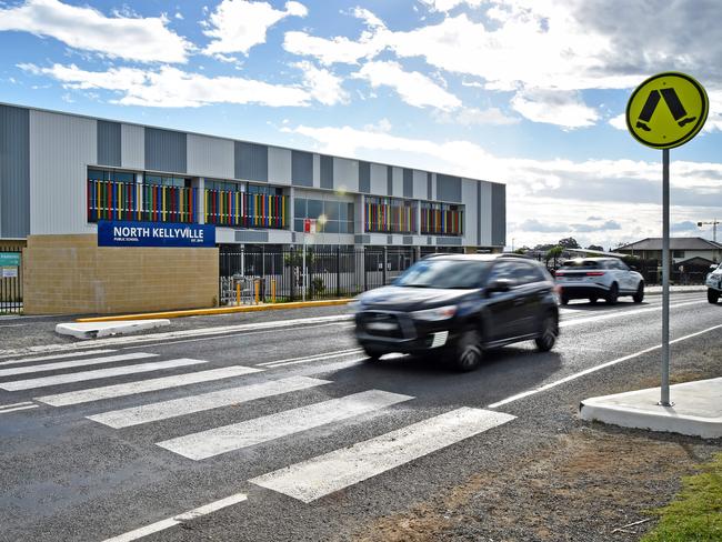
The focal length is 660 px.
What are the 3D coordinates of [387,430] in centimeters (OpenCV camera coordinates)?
(25, 150, 620)

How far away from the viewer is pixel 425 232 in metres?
56.0

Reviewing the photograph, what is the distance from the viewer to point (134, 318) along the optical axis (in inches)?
689

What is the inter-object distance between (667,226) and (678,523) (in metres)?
3.48

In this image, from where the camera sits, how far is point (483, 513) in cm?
421

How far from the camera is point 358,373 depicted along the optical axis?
906cm

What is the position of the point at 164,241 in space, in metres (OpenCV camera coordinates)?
(-6.14, -0.92, 20.56)

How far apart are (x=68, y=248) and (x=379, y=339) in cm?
1368

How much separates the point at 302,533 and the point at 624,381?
5.99m

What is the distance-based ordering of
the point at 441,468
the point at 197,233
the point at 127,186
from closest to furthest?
the point at 441,468, the point at 197,233, the point at 127,186

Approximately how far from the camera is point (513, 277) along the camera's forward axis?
10453mm

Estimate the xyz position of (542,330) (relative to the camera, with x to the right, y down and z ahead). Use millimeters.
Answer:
(3053, 999, 11047)

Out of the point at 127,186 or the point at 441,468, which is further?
the point at 127,186

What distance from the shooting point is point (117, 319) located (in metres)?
17.1

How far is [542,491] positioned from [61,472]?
11.7ft

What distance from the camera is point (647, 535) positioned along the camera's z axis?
3766 mm

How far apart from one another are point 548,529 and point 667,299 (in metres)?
3.34

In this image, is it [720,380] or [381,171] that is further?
[381,171]

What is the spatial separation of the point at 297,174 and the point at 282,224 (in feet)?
11.6

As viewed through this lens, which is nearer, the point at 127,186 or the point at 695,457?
the point at 695,457

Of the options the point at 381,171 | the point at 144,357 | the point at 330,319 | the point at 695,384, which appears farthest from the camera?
the point at 381,171

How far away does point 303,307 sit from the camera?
22875mm

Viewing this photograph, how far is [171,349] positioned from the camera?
38.7 ft
